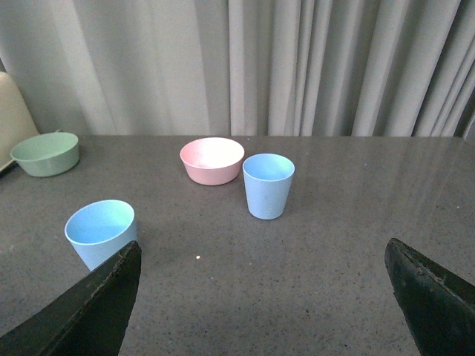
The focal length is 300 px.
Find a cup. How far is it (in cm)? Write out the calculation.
Location: (268, 170)
Endpoints: (268, 153), (268, 219)
Span in pixels = 219 - 153 = 66 px
Actual span ~ 10.5 cm
Depth = focal length * actual span / span in pixels = 300 * 10.5 / 66 = 47.7 cm
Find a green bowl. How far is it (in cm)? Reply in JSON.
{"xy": [45, 162], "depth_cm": 57.0}
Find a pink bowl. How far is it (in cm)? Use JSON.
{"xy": [211, 159], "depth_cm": 61.9}
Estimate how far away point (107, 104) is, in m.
0.705
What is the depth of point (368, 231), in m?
0.447
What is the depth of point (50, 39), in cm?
63.9
